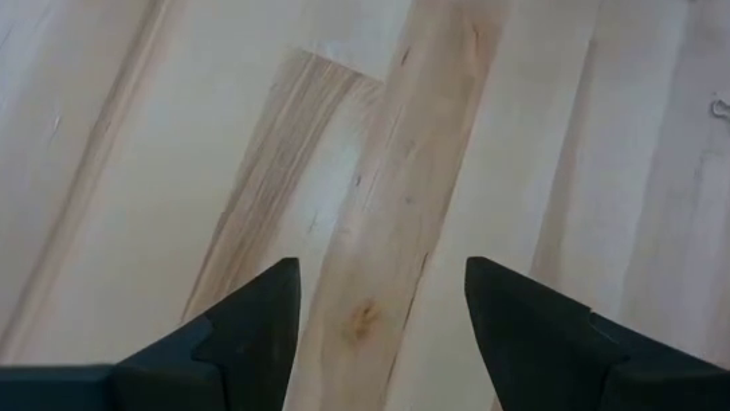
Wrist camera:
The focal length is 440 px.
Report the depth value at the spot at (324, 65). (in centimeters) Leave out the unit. 18.2
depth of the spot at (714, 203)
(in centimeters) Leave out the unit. 21.6
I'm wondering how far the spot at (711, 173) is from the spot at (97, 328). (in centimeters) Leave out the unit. 28.2
